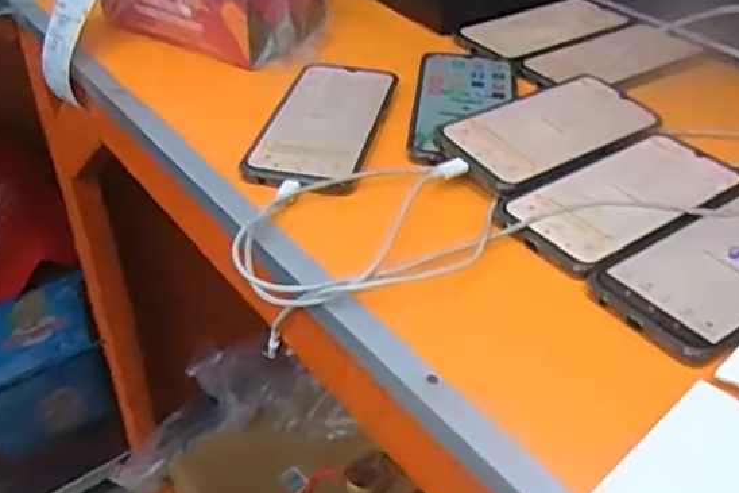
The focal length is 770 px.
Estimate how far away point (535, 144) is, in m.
0.549
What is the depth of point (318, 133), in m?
0.558
